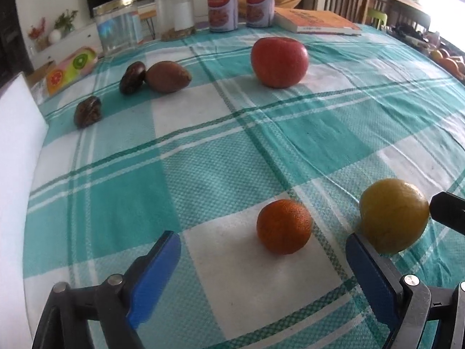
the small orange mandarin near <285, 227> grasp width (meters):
0.03
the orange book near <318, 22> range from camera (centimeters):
42
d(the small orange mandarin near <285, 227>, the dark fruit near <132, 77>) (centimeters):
25
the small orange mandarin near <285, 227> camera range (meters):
0.12
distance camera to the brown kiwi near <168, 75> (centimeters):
22
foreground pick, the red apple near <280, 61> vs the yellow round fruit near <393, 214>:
yellow round fruit
